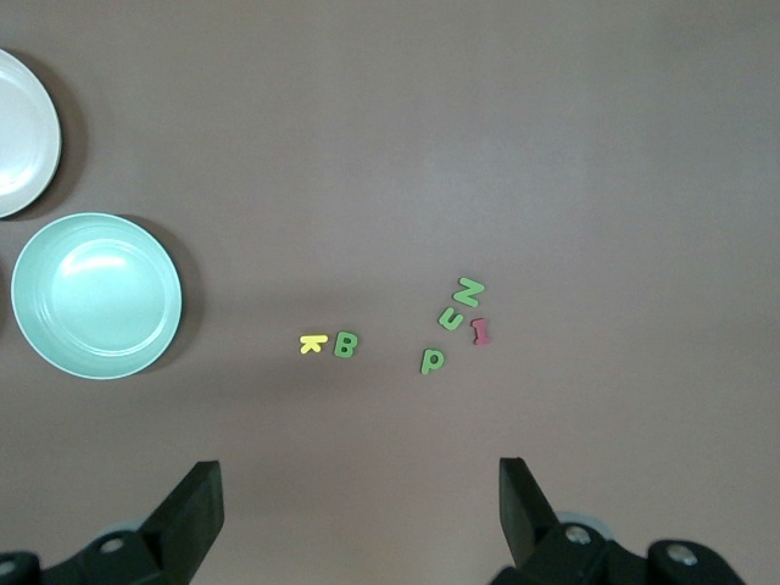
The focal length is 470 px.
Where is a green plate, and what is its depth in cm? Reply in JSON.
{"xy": [95, 287], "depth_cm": 57.1}
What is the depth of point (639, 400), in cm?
60.6
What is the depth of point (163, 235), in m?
0.57
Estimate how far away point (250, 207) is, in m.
0.57
